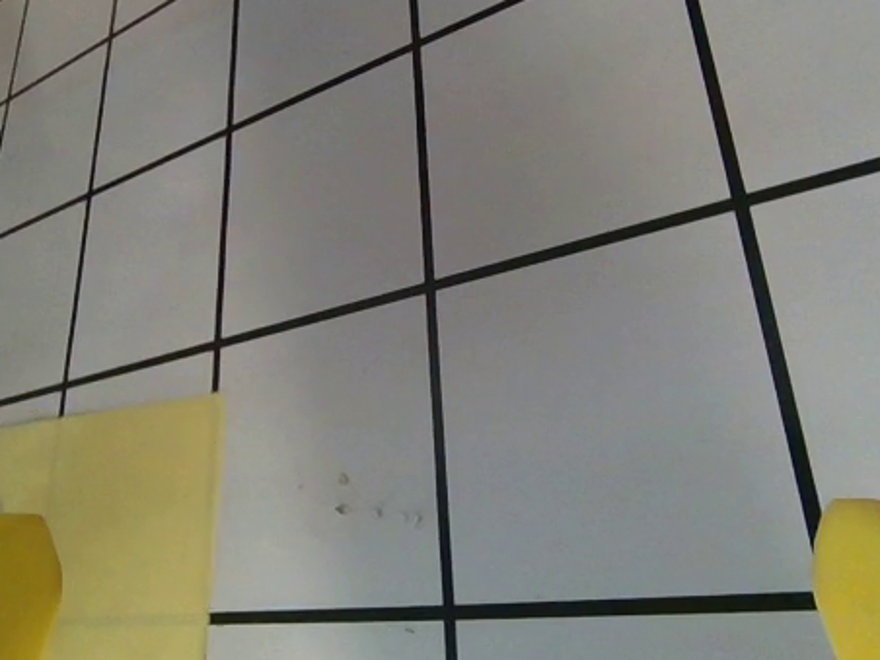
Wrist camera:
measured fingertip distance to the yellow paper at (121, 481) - 0.256 m
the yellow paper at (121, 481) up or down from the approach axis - down
